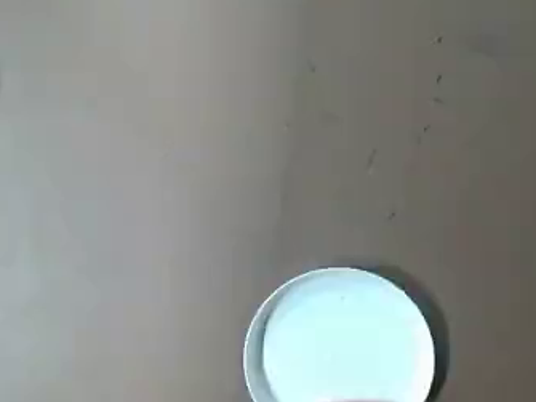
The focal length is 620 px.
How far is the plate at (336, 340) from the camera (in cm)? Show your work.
True span ≈ 18.7 cm
Edge pixels: (244, 374), (434, 346)
Apparent span = √((434 − 244)² + (374 − 346)²) = 192 px
Distance from the camera = focal length × true span / apparent span = 620 × 18.7 / 192 = 60.4 cm
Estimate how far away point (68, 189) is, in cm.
59.7
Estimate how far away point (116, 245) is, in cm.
60.3
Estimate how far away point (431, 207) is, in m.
0.599
